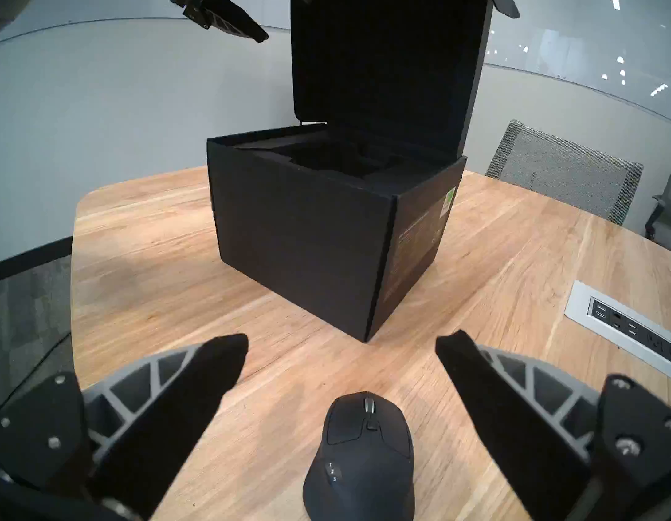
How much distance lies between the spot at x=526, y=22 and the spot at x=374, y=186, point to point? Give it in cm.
272.4

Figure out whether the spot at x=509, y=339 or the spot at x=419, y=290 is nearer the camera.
spot at x=509, y=339

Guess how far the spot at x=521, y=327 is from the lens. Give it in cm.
33.1

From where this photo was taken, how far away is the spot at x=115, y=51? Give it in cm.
126.7

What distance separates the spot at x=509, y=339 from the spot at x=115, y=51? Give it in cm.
200.6

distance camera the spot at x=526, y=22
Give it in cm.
181.7

